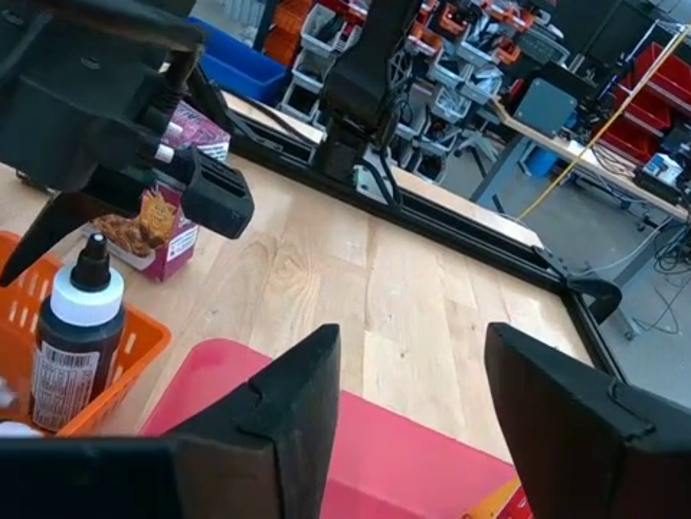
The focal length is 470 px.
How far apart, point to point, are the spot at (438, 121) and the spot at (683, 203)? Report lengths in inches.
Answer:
Somewhere around 53.2 in.
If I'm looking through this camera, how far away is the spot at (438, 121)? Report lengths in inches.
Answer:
86.8 in, roughly.
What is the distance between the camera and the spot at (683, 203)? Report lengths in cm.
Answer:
Close to 229.9 cm.
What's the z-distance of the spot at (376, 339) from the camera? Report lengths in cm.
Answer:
That's 41.3 cm.
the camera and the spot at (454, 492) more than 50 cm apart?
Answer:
No.
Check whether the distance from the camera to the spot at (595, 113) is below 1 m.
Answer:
No.
